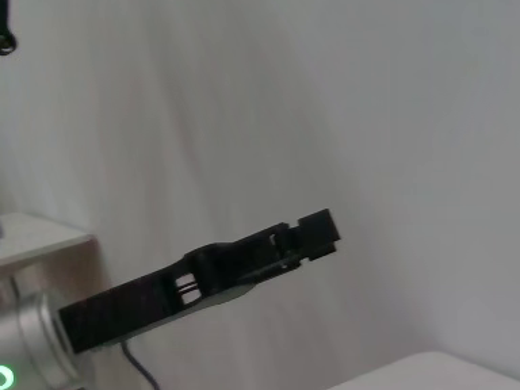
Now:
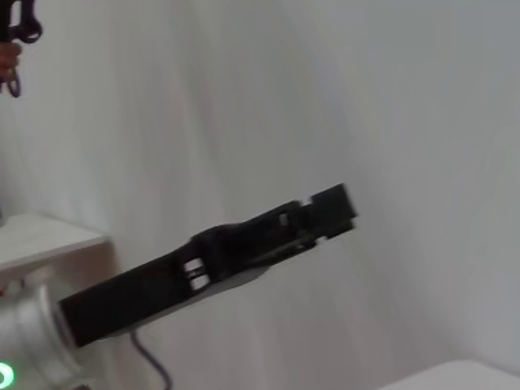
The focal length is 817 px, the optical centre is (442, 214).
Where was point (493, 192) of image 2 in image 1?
[456, 190]
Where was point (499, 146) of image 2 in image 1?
[460, 146]
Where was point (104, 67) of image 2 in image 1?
[86, 68]
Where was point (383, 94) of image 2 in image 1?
[351, 95]
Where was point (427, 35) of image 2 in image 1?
[390, 38]
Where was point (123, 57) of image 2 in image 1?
[104, 58]
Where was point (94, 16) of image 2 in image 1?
[74, 18]
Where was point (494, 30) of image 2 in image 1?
[453, 34]
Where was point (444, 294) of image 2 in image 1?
[413, 289]
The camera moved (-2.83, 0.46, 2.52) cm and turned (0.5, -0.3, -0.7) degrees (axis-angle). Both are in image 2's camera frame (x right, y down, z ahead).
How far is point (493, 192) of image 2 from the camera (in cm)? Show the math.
Same point in image 1: (456, 190)
Lens distortion: small
With the camera's turn undone = (456, 190) rotated by (-0.5, 0.3, 0.7) degrees = (461, 197)
Shift in x = 461 - 493 = -32 px
Pixels from centre = 461 - 442 = 19 px
Depth = (focal length · move right - pixels from centre · move ahead) / shift = (817 · (-2.83) - 19 · 2.52) / (-32) = (-2312.11 - 47.88) / (-32) = -2359.99 / (-32) = 73.7 cm
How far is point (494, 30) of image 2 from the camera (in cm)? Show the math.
Same point in image 1: (453, 34)
Lens distortion: small
With the camera's turn undone = (453, 34) rotated by (-0.5, 0.3, 0.7) degrees = (459, 42)
Shift in x = 459 - 494 = -35 px
Pixels from centre = 459 - 442 = 17 px
Depth = (focal length · move right - pixels from centre · move ahead) / shift = (817 · (-2.83) - 17 · 2.52) / (-35) = (-2312.11 - 42.84) / (-35) = -2354.95 / (-35) = 67.3 cm
